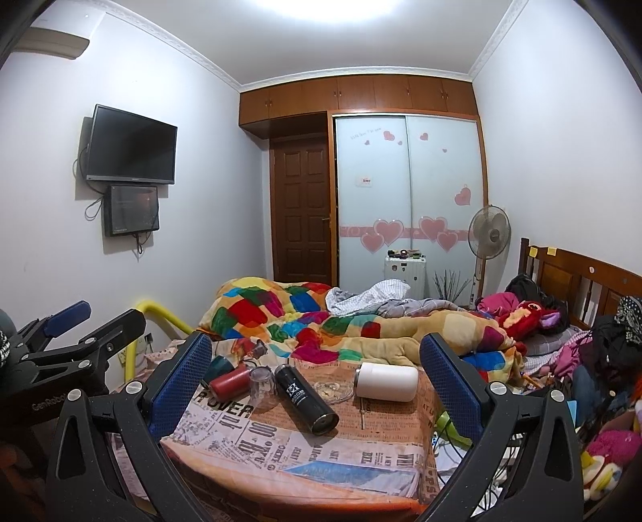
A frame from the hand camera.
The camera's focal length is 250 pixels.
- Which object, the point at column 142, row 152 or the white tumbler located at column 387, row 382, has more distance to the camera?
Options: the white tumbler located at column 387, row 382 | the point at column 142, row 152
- the point at column 142, row 152
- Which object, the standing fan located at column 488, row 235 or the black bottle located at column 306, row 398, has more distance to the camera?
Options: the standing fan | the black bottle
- the standing fan
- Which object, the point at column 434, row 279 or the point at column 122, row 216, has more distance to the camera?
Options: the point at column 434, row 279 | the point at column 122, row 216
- the point at column 434, row 279
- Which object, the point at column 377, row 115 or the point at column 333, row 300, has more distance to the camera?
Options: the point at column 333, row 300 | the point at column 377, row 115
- the point at column 377, row 115
